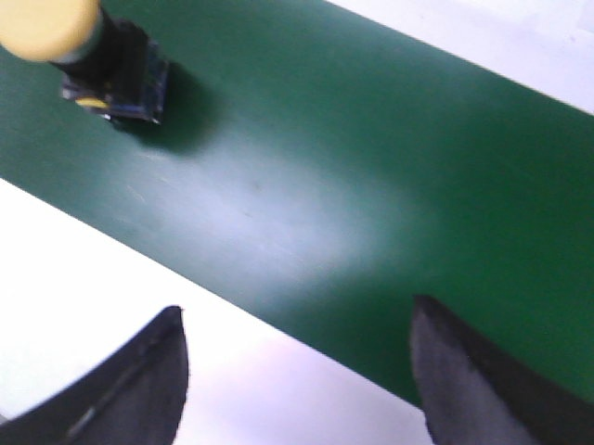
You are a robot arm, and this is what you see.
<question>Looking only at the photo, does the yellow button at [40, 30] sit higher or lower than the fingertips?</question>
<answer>higher</answer>
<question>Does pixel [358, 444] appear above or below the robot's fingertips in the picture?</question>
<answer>below</answer>
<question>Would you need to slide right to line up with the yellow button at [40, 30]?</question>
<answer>no</answer>
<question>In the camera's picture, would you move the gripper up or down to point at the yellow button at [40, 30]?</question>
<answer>up</answer>
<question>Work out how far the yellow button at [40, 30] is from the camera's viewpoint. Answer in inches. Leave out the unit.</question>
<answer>5.8</answer>
